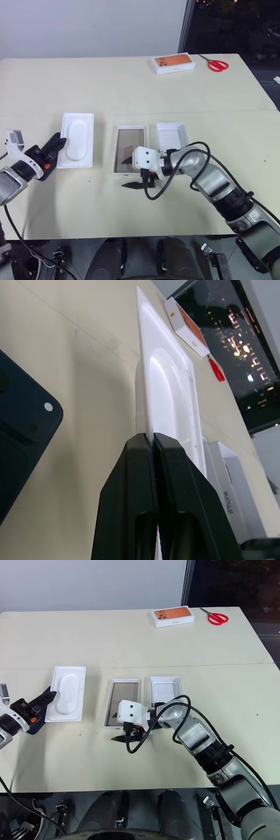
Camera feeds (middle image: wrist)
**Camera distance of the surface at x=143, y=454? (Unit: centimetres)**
7 cm

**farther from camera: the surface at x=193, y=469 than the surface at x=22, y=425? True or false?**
False

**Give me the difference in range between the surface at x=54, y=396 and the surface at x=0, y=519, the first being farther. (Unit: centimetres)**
8 cm

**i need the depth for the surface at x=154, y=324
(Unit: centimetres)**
16 cm

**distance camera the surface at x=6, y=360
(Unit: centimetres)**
14 cm

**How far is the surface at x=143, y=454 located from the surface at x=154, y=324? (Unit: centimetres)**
12 cm

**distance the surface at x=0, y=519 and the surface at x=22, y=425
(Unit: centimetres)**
5 cm

